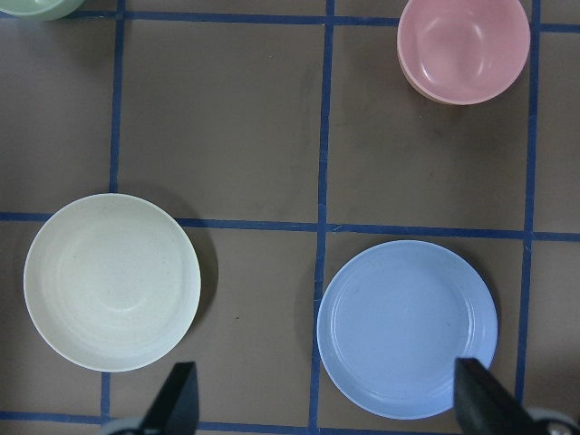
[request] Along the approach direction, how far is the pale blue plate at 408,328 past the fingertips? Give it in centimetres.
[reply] 32 cm
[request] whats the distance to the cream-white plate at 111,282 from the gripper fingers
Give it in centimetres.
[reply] 40 cm
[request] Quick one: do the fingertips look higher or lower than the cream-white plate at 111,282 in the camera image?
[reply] lower
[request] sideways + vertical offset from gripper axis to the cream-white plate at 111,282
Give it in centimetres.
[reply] 22 cm left / 5 cm down
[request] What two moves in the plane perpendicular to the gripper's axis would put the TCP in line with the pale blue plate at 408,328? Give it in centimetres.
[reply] 12 cm right / 11 cm down
